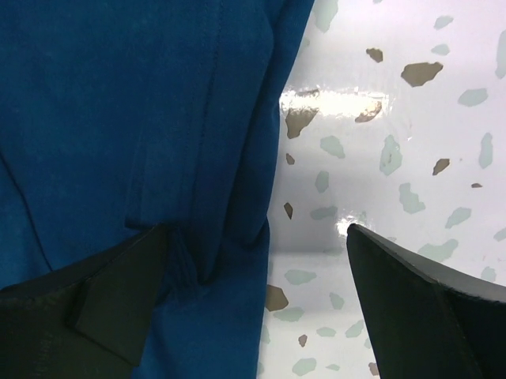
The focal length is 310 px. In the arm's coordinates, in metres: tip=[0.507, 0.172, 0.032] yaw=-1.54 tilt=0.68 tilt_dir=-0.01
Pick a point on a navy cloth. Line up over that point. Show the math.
Navy cloth: at (139, 108)
Spot straight below the gripper: (256, 227)
Error right in the picture: about -0.052 m
Error up in the picture: about 0.058 m
Picture right, in the arm's axes = (cos(yaw), sin(yaw)) = (cos(-1.54), sin(-1.54)) = (0.031, -1.000)
Picture up, in the arm's axes = (-sin(yaw), cos(yaw)) = (1.000, 0.031)
Move = error right * picture right + error up * picture up = -0.052 * (0.031, -1.000) + 0.058 * (1.000, 0.031) = (0.056, 0.054) m
Goal = tip + move = (0.507, 0.172) + (0.056, 0.054) = (0.563, 0.226) m
Length of the move = sqrt(0.056^2 + 0.054^2) = 0.078 m
Lined up before the move (within 0.02 m)? 0.078 >= 0.02, so no
